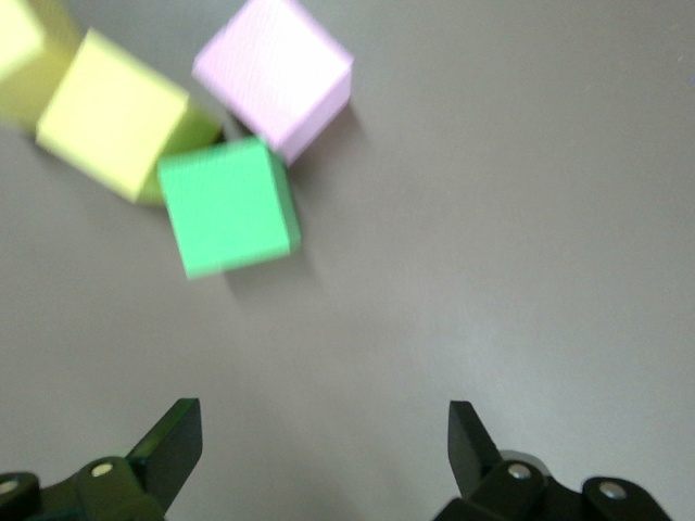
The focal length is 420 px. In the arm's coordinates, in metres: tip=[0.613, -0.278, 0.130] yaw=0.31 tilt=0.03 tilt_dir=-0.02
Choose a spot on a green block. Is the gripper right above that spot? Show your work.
Green block: pixel (228, 195)
Where the gripper would land: (330, 333)
Gap right in the picture ≈ -0.052 m
Gap up in the picture ≈ 0.094 m
Picture right, in the arm's axes = (cos(yaw), sin(yaw)) = (cos(0.31), sin(0.31)) = (0.952, 0.305)
Picture up, in the arm's axes = (-sin(yaw), cos(yaw)) = (-0.305, 0.952)
Move = gap right * picture right + gap up * picture up = -0.052 * (0.952, 0.305) + 0.094 * (-0.305, 0.952) = (-0.078, 0.074) m
Target = tip + move = (0.613, -0.278) + (-0.078, 0.074) = (0.535, -0.204) m
Distance to move = sqrt((-0.078)^2 + 0.074^2) = 0.108 m
Lined up (within 0.02 m)? 0.108 >= 0.02, so no
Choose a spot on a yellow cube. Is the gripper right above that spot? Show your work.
Yellow cube: pixel (114, 118)
Where the gripper would land: (330, 333)
Gap right in the picture ≈ -0.110 m
Gap up in the picture ≈ 0.136 m
Picture right, in the arm's axes = (cos(yaw), sin(yaw)) = (cos(0.31), sin(0.31)) = (0.952, 0.305)
Picture up, in the arm's axes = (-sin(yaw), cos(yaw)) = (-0.305, 0.952)
Move = gap right * picture right + gap up * picture up = -0.110 * (0.952, 0.305) + 0.136 * (-0.305, 0.952) = (-0.146, 0.096) m
Target = tip + move = (0.613, -0.278) + (-0.146, 0.096) = (0.467, -0.182) m
Distance to move = sqrt((-0.146)^2 + 0.096^2) = 0.175 m
Lined up (within 0.02 m)? 0.175 >= 0.02, so no
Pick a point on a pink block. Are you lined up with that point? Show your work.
Pink block: pixel (274, 65)
Where the gripper would land: (330, 333)
Gap right in the picture ≈ -0.024 m
Gap up in the picture ≈ 0.161 m
Picture right, in the arm's axes = (cos(yaw), sin(yaw)) = (cos(0.31), sin(0.31)) = (0.952, 0.305)
Picture up, in the arm's axes = (-sin(yaw), cos(yaw)) = (-0.305, 0.952)
Move = gap right * picture right + gap up * picture up = -0.024 * (0.952, 0.305) + 0.161 * (-0.305, 0.952) = (-0.072, 0.146) m
Target = tip + move = (0.613, -0.278) + (-0.072, 0.146) = (0.541, -0.132) m
Distance to move = sqrt((-0.072)^2 + 0.146^2) = 0.163 m
Lined up (within 0.02 m)? 0.163 >= 0.02, so no
